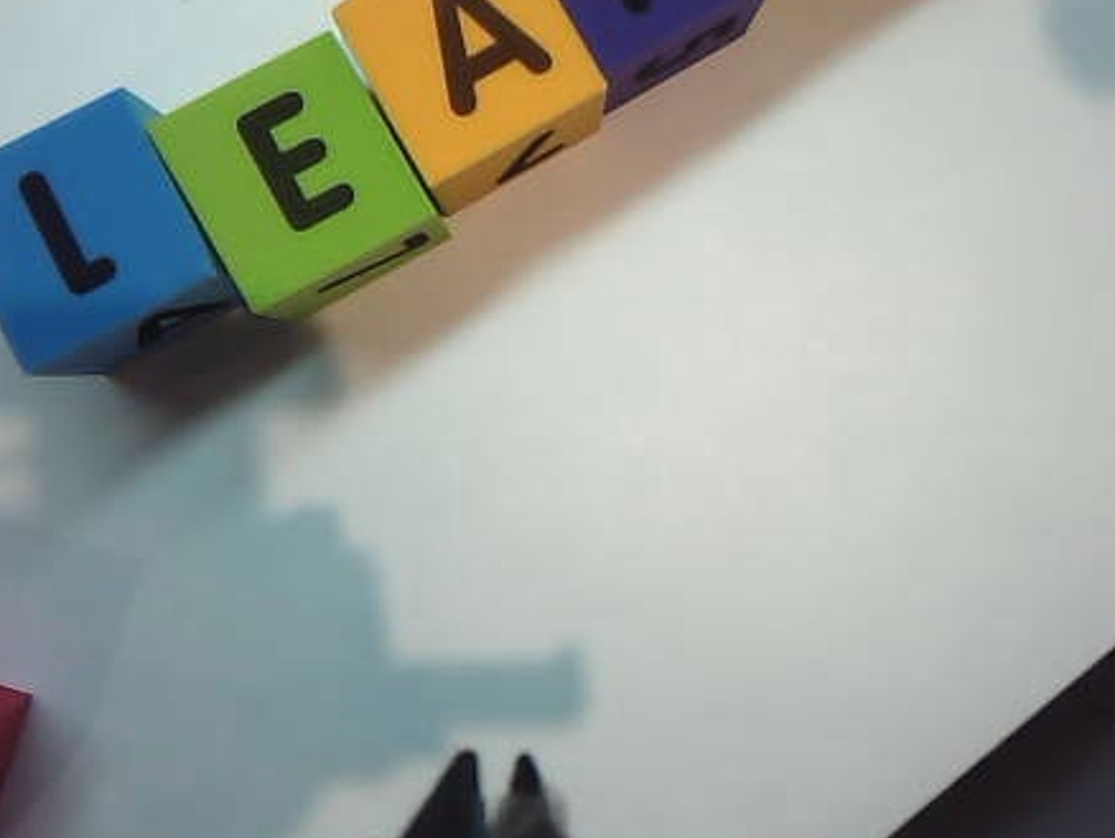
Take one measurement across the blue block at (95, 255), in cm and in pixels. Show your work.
True size ≈ 5.6 cm
Endpoints: (33, 133), (142, 346)
Apparent size = sqrt((142 - 33)^2 + (346 - 133)^2) = 239 px
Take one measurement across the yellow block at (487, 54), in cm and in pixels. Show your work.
True size ≈ 4.9 cm
Endpoints: (387, 113), (563, 11)
Apparent size = sqrt((563 - 387)^2 + (113 - 11)^2) = 203 px
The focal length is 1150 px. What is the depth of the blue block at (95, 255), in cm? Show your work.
Distance from the camera = focal length * true size / apparent size = 1150 * 5.6 / 239 = 26.9 cm
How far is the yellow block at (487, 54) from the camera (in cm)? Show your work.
Distance from the camera = focal length * true size / apparent size = 1150 * 4.9 / 203 = 27.8 cm
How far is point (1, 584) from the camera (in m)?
0.315
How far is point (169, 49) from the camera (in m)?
0.322
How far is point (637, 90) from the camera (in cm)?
32.0
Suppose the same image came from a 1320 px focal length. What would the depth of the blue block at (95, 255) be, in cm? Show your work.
Distance from the camera = focal length * true size / apparent size = 1320 * 5.6 / 239 = 30.9 cm
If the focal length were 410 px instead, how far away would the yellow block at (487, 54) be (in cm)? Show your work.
Distance from the camera = focal length * true size / apparent size = 410 * 4.9 / 203 = 9.9 cm
